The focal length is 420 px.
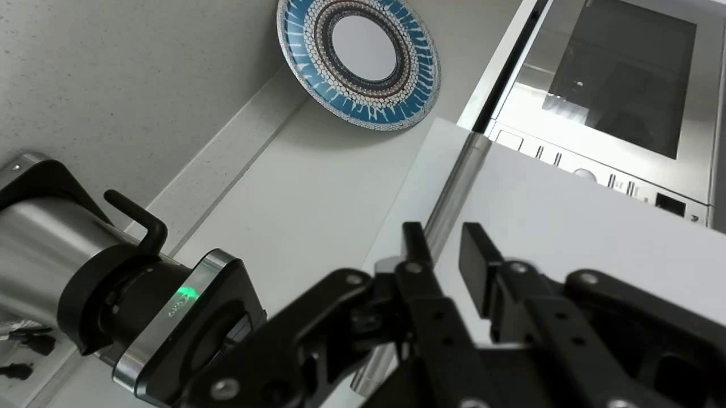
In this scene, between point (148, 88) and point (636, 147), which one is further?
point (148, 88)

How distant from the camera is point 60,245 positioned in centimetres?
50.8

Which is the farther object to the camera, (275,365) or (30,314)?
(30,314)

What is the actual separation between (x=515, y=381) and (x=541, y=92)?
0.531m

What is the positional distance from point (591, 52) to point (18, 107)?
0.758m

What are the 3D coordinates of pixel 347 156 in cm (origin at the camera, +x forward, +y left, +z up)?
(92.0, 4.1, 11.0)

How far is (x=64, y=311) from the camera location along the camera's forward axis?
1.561 feet

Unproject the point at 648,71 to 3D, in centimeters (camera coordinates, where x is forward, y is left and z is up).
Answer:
(58.1, -39.3, 18.8)

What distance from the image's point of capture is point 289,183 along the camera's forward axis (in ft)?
2.856

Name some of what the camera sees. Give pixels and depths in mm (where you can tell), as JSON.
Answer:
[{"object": "microwave", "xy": [624, 85], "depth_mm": 562}, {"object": "bar handle", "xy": [458, 186]}]

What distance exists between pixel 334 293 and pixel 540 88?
525 mm

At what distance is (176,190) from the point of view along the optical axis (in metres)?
0.829

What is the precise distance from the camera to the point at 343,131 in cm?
95.1

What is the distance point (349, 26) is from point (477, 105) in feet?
1.885

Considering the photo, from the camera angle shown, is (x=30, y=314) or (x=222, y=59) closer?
(x=30, y=314)

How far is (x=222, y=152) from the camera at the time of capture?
88.4cm

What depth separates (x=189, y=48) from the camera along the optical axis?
2.393 feet

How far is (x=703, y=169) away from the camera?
496mm
